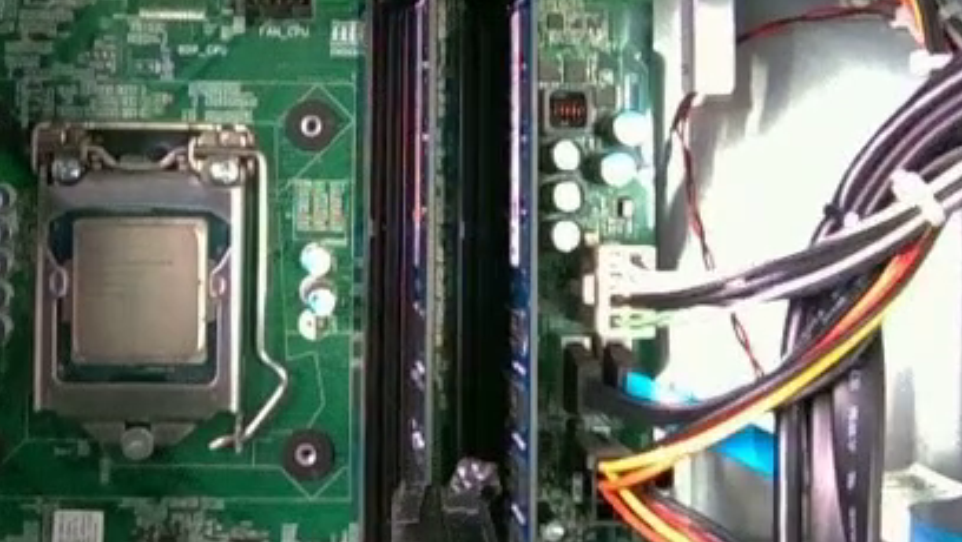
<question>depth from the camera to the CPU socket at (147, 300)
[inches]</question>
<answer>8.2in</answer>
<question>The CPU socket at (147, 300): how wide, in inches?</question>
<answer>1.9in</answer>
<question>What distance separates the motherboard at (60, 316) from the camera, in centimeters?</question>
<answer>20.7cm</answer>
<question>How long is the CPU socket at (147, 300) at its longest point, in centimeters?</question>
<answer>7.0cm</answer>
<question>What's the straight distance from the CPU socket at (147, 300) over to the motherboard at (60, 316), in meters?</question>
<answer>0.020m</answer>
